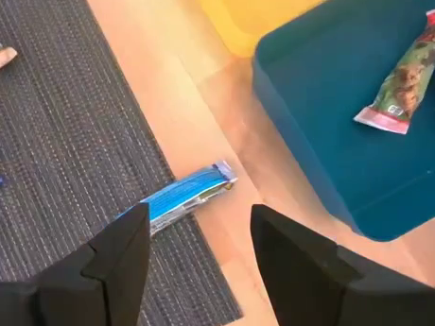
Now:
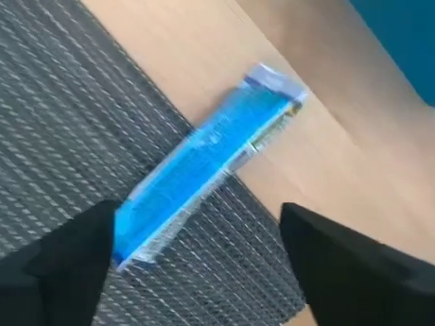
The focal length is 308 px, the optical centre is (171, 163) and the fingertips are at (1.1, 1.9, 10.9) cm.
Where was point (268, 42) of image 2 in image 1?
[231, 150]
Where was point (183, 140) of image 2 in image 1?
[168, 186]
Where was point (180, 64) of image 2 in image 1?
[178, 146]
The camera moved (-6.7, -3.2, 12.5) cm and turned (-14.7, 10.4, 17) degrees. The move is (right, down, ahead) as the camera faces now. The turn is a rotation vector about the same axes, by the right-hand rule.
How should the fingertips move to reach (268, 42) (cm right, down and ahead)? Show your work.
Same point in image 1: (231, 150)
Lens distortion: small
Without the rotation = (231, 150) rotated by (14.7, -10.4, -17) degrees = (158, 61)
Parallax in x = 158 - 268 = -110 px
Pixels from centre = 158 - 171 = -13 px
Depth = (focal length * move right - pixels from centre * move ahead) / parallax = (308 * (-6.7) - (-13) * 12.5) / (-110) = (-2063.6 - (-162.5)) / (-110) = -1901.1 / (-110) = 17.3 cm
Right of the camera = (x - centre x) * depth / focal length = (268 - 171) * 17.3 / 308 = 5.4 cm
Down from the camera = (y - centre y) * depth / focal length = (42 - 163) * 17.3 / 308 = -6.8 cm
From the fingertips = (right, down, depth) - fingertips = (5.4, -6.8, 17.3) - (1.1, 1.9, 10.9) = (4.3, -8.7, 6.4) cm
If I closed now, would that point be between the fingertips? no
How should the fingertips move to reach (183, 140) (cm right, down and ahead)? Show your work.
Same point in image 1: (168, 186)
Lens distortion: small
Without the rotation = (168, 186) rotated by (14.7, -10.4, -17) degrees = (107, 115)
Parallax in x = 107 - 183 = -76 px
Pixels from centre = 107 - 171 = -64 px
Depth = (focal length * move right - pixels from centre * move ahead) / parallax = (308 * (-6.7) - (-64) * 12.5) / (-76) = (-2063.6 - (-800)) / (-76) = -1263.6 / (-76) = 16.6 cm
Right of the camera = (x - centre x) * depth / focal length = (183 - 171) * 16.6 / 308 = 0.6 cm
Down from the camera = (y - centre y) * depth / focal length = (140 - 163) * 16.6 / 308 = -1.2 cm
From the fingertips = (right, down, depth) - fingertips = (0.6, -1.2, 16.6) - (1.1, 1.9, 10.9) = (-0.5, -3.1, 5.7) cm
If I closed now, would that point be between the fingertips? no
